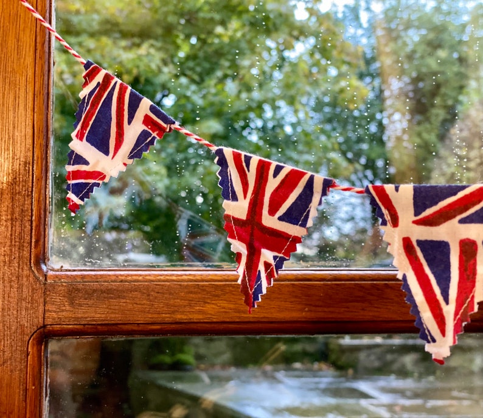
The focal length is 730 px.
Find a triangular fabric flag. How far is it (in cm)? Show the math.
Position in the image: (264, 214)
Edge pixels: (255, 306), (268, 160)
Apparent span = sqrt((268 - 255)^2 + (306 - 160)^2) = 147 px
True span ≈ 9.0 cm
Distance from the camera = focal length * true span / apparent span = 730 * 9.0 / 147 = 44.7 cm
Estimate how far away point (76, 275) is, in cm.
51.4
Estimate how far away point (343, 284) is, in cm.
52.7
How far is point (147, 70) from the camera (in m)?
0.57
